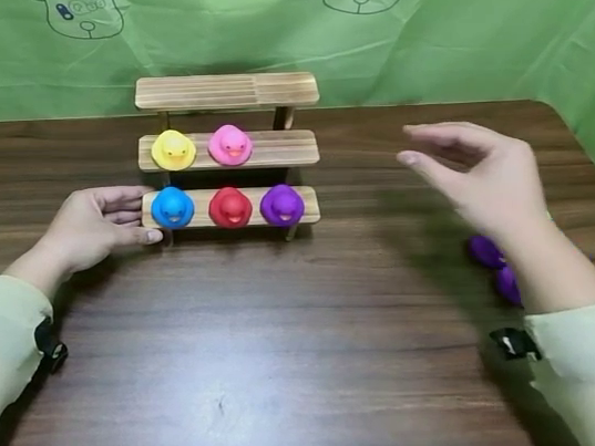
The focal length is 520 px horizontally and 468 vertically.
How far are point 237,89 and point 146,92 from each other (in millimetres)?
101

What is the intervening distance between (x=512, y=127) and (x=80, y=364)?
682 millimetres

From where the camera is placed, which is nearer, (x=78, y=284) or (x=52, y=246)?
(x=52, y=246)

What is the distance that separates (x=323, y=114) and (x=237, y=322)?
15.70 inches

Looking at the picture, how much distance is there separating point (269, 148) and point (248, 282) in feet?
0.55

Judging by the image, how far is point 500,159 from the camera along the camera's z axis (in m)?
0.49

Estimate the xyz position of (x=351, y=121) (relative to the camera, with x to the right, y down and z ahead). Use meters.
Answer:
(0.078, -0.168, 0.788)

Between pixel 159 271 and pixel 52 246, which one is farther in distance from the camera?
pixel 159 271

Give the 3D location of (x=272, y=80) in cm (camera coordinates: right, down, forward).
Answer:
(-2.6, -17.5, 56.5)

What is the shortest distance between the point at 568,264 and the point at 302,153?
0.26 metres

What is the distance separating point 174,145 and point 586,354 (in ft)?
1.26

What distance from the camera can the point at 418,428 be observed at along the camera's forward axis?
1.807ft

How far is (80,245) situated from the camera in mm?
480

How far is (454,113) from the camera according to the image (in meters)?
0.83

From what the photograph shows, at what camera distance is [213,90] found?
543mm

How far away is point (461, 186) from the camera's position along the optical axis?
0.51m

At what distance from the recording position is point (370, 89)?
2.396 ft

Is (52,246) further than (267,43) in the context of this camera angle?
No

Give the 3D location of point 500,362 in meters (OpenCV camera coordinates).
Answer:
(0.189, 0.145, 0.588)

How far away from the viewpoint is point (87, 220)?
0.50 m

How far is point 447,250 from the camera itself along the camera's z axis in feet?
2.15
